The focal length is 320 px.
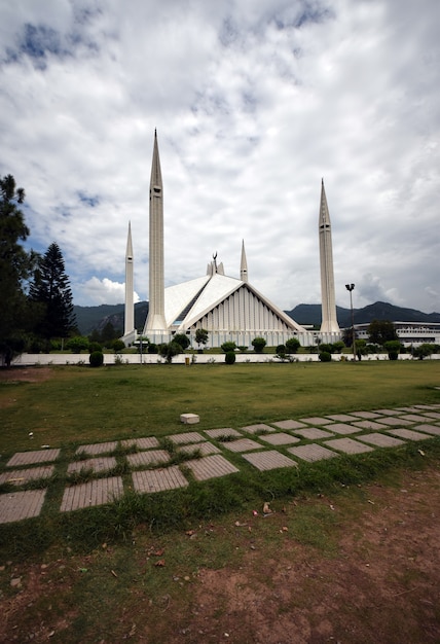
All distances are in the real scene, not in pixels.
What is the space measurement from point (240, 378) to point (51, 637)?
352 inches

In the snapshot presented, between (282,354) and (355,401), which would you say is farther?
(282,354)

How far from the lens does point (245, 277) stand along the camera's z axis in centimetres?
5522

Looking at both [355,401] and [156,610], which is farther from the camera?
[355,401]

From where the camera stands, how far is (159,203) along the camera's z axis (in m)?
32.3

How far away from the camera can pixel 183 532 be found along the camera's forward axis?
1951 millimetres

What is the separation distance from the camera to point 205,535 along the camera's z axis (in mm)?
1926

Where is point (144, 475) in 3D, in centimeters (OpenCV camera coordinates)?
(-60, 122, 257)

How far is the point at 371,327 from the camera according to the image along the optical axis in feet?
140

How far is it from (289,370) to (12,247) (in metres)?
11.1

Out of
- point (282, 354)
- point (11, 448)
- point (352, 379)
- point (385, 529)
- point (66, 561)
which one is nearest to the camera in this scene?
point (66, 561)

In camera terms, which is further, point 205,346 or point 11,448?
point 205,346

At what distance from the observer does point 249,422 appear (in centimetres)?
423

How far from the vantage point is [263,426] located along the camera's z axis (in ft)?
13.2

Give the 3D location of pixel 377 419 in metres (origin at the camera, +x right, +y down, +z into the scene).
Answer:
(2.20, 1.35, 4.51)

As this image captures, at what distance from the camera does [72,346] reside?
20.9 meters

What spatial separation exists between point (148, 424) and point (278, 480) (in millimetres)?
2240

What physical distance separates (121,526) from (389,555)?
1.53 m

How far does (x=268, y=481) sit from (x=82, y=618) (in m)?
1.47

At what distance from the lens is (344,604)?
1.47 m

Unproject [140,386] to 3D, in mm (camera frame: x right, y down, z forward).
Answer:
(-2001, 1614, 8141)

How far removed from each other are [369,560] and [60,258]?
101 ft

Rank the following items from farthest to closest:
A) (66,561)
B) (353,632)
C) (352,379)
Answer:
(352,379)
(66,561)
(353,632)
